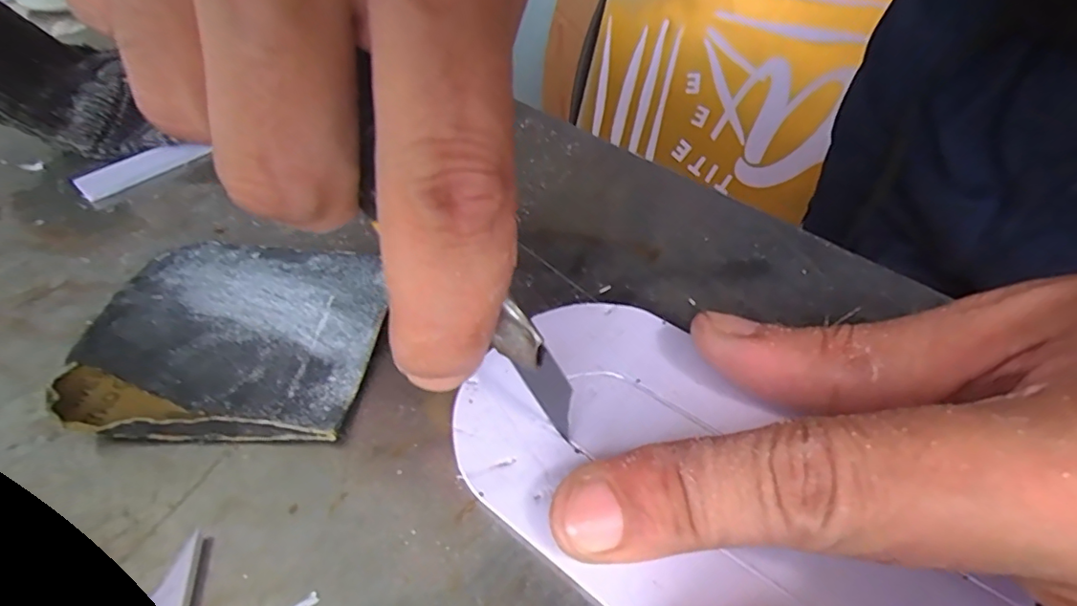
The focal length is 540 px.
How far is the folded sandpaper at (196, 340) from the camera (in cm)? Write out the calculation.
Opposite edges: (70, 350), (375, 348)
Actual span ≈ 7.6 cm
Span in the image = √((375 - 70)² + (350 - 348)²) = 305 px
Distance = focal length · actual span / span in the image = 540 · 7.6 / 305 = 13.5 cm
